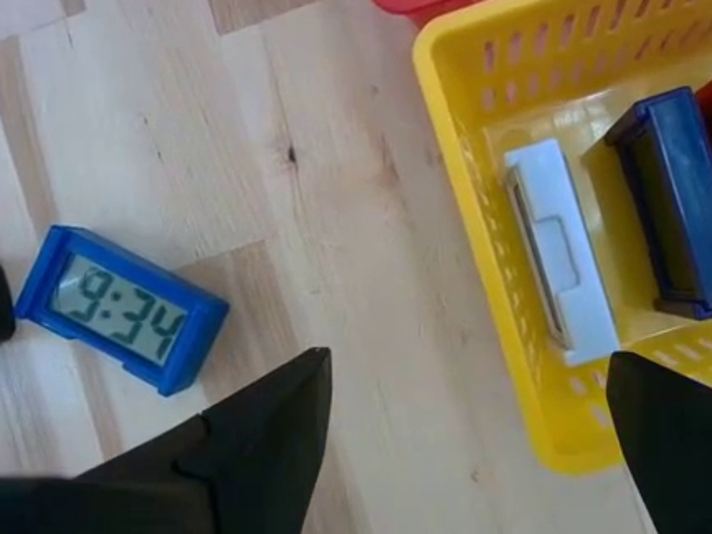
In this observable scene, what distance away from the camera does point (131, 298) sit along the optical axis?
0.19 meters

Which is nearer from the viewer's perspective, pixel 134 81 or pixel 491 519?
pixel 491 519

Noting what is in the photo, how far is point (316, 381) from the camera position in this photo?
0.09m

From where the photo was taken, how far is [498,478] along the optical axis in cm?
17.9

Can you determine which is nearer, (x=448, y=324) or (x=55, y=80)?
(x=448, y=324)

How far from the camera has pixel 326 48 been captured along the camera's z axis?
0.19 metres

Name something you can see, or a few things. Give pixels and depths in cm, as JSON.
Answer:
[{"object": "blue clock", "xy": [121, 326], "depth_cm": 19.4}, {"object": "yellow tray", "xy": [554, 435], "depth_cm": 12.5}]

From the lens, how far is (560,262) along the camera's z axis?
14.3cm

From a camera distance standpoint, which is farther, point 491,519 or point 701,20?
point 491,519

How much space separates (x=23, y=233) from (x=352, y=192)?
124mm

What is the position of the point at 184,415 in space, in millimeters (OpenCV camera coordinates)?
(-61, 54, 202)

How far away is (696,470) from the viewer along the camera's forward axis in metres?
0.07

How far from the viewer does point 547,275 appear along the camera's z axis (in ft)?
0.47

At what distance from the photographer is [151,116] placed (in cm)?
20.6

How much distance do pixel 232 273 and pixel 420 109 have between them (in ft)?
0.29

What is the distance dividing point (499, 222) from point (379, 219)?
0.163 ft

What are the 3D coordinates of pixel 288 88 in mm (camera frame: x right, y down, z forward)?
(-23, -63, 196)

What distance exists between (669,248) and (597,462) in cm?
6.9
